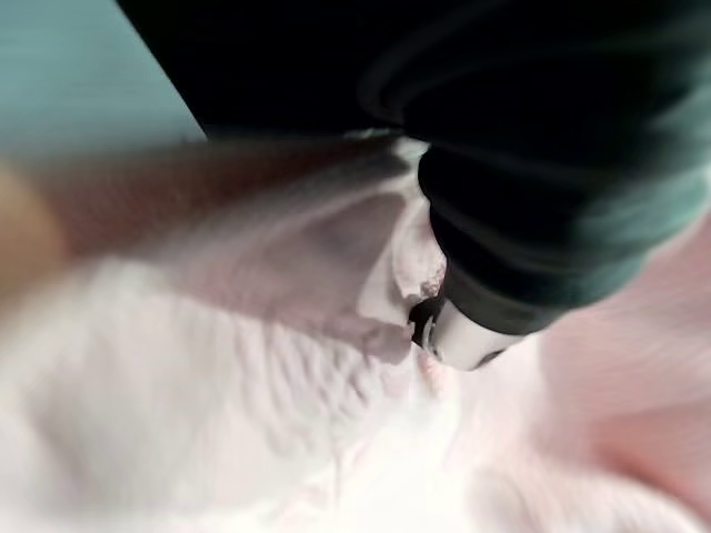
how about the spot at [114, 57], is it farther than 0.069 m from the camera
yes
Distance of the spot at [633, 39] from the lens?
0.042 m
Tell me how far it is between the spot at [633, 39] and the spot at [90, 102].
0.212 m
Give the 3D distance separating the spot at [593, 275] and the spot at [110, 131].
0.206 m
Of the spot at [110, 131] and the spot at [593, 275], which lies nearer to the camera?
the spot at [593, 275]
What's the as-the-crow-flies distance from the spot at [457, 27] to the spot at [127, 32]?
0.189 m
